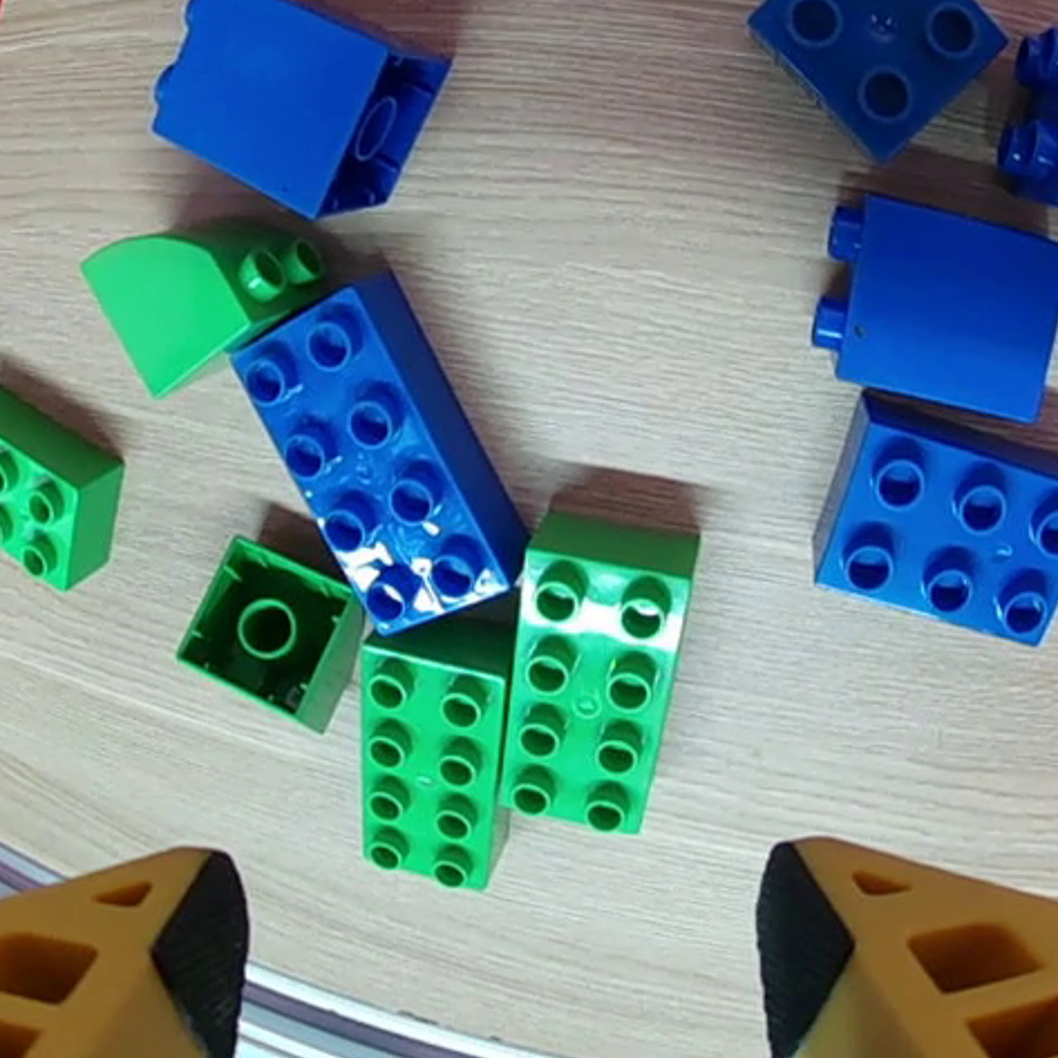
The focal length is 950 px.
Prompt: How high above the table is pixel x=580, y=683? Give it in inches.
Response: Approx. 0.8 in.

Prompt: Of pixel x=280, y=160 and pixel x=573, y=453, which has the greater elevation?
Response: Pixel x=280, y=160.

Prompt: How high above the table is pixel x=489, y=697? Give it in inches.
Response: Approx. 0.7 in.

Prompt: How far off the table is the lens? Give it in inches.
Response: Approx. 6.8 in.

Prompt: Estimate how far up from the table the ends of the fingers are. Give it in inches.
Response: Approx. 4.1 in.

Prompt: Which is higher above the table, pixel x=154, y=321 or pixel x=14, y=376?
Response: Pixel x=154, y=321.

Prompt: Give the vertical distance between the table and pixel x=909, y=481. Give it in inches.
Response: Approx. 0.8 in.

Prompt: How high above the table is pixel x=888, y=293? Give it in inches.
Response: Approx. 0.6 in.

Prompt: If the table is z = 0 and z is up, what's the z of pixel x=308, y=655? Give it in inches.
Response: Approx. 0.6 in.

